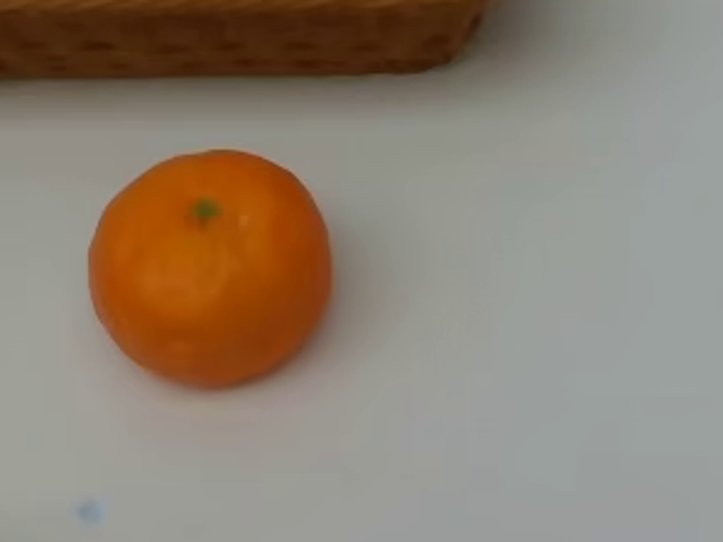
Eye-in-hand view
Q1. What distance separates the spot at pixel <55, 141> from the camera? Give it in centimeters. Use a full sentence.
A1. The spot at pixel <55, 141> is at a depth of 54.3 cm.

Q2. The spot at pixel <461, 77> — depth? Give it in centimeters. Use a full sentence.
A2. The camera sees the spot at pixel <461, 77> at a depth of 54.8 cm.

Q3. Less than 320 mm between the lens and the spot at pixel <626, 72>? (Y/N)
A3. N

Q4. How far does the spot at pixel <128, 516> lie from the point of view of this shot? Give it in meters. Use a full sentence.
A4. Seen from the camera, the spot at pixel <128, 516> lies at a depth of 0.439 m.

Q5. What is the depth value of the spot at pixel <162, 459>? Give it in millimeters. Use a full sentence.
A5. Seen from the camera, the spot at pixel <162, 459> lies at a depth of 450 mm.

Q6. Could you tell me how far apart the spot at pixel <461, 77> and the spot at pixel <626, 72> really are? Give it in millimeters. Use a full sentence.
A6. distance from the spot at pixel <461, 77> to the spot at pixel <626, 72> is roughly 61 mm

